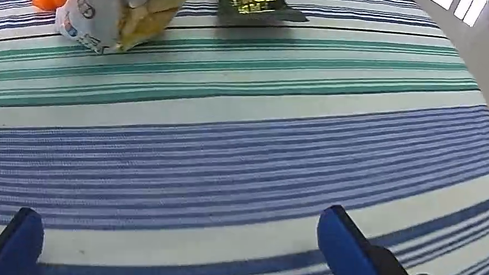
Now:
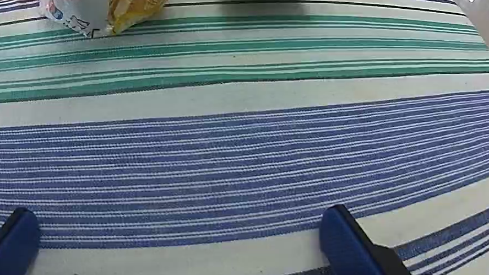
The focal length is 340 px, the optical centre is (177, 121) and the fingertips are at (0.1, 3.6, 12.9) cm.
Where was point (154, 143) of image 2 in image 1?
[153, 144]
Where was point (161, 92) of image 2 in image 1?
[160, 102]
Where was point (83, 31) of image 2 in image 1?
[94, 48]
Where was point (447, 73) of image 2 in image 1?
[423, 90]
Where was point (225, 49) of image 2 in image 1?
[217, 67]
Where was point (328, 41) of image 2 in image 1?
[311, 62]
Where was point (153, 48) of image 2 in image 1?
[155, 65]
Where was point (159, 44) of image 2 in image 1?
[160, 61]
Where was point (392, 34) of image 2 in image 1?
[372, 56]
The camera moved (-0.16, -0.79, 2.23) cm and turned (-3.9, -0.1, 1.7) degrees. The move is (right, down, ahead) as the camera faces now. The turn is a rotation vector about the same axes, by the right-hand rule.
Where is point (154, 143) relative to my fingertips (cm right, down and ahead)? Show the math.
In image 1: (153, 144)
Lens distortion: small
Without the rotation = (153, 144) rotated by (3.9, 0.1, -1.7) degrees = (154, 122)
Shift in y = 122 - 143 = -21 px
Pixels from centre = 122 - 121 = 1 px
Depth = (focal length * move down - pixels from centre * move ahead) / shift = (340 * (-0.79) - 1 * 2.23) / (-21) = (-268.6 - 2.23) / (-21) = -270.83 / (-21) = 12.9 cm
Right of the camera = (x - centre x) * depth / focal length = (154 - 177) * 12.9 / 340 = -0.9 cm
Down from the camera = (y - centre y) * depth / focal length = (143 - 121) * 12.9 / 340 = 0.8 cm
From the fingertips = (right, down, depth) - fingertips = (-0.9, 0.8, 12.9) - (0.1, 3.6, 12.9) = (-1.0, -2.8, 0.0) cm
Between the fingers? no
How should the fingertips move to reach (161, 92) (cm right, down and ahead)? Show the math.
In image 1: (160, 102)
Lens distortion: small
Without the rotation = (160, 102) rotated by (3.9, 0.1, -1.7) degrees = (160, 79)
Shift in y = 79 - 92 = -13 px
Pixels from centre = 79 - 121 = -42 px
Depth = (focal length * move down - pixels from centre * move ahead) / shift = (340 * (-0.79) - (-42) * 2.23) / (-13) = (-268.6 - (-93.66)) / (-13) = -174.94 / (-13) = 13.5 cm
Right of the camera = (x - centre x) * depth / focal length = (161 - 177) * 13.5 / 340 = -0.6 cm
Down from the camera = (y - centre y) * depth / focal length = (92 - 121) * 13.5 / 340 = -1.2 cm
From the fingertips = (right, down, depth) - fingertips = (-0.6, -1.2, 13.5) - (0.1, 3.6, 12.9) = (-0.7, -4.8, 0.6) cm
Between the fingers? no
